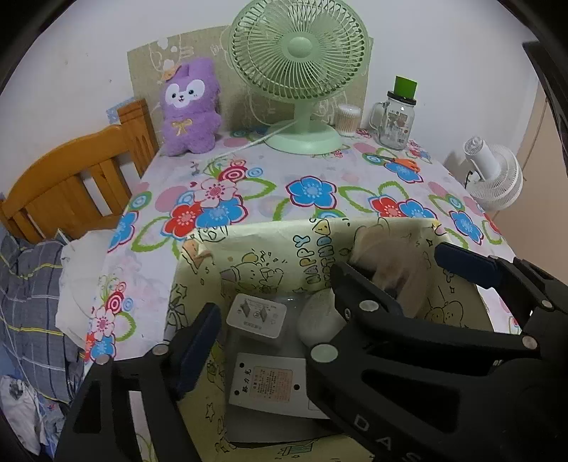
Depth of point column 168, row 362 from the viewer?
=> 65 millimetres
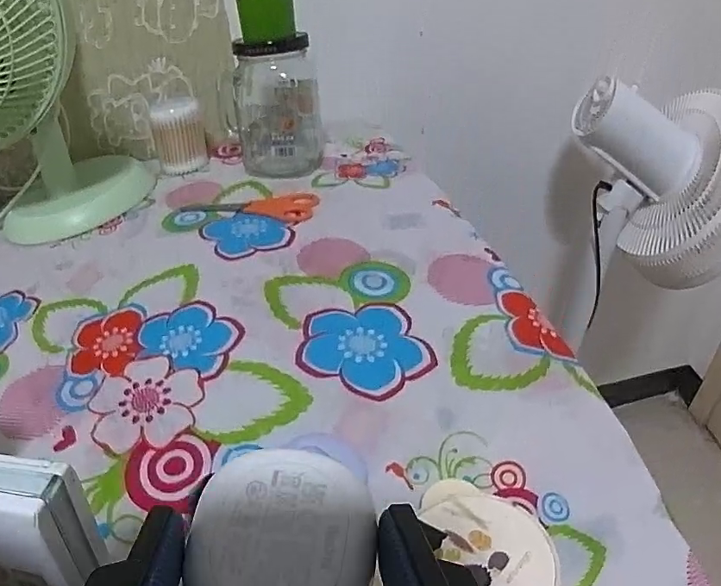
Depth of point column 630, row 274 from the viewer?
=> 950 millimetres
